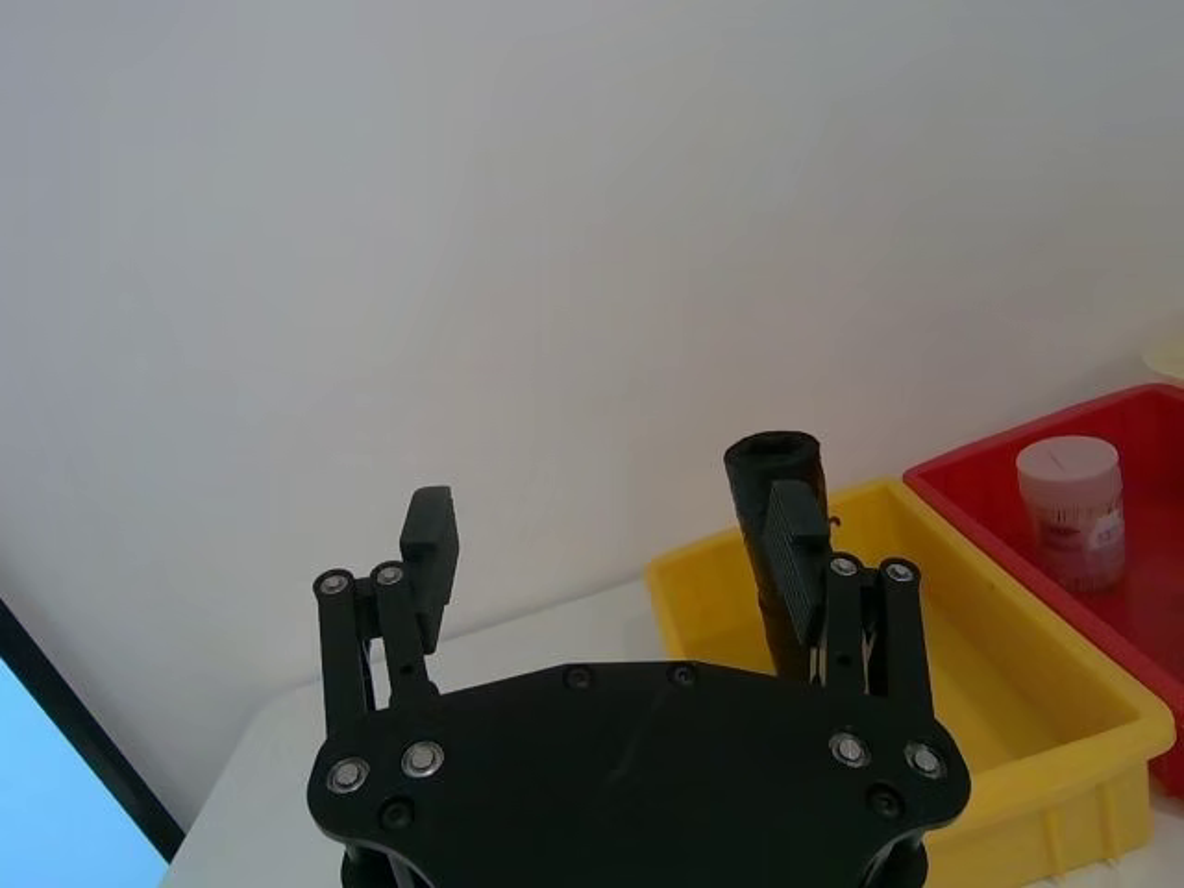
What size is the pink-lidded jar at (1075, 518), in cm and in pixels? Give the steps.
Actual size ≈ 9.3 cm
Opposite edges: (1064, 438), (1085, 592)
Size in pixels = √((1085 − 1064)² + (592 − 438)²) = 155 px
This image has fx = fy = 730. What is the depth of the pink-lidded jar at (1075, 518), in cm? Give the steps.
Depth = focal length × actual size / size in pixels = 730 × 9.3 / 155 = 43.8 cm
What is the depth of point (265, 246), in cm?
47.2
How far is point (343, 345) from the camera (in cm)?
49.1
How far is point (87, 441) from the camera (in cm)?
50.7
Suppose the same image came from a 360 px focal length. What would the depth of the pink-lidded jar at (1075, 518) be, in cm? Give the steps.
Depth = focal length × actual size / size in pixels = 360 × 9.3 / 155 = 21.6 cm
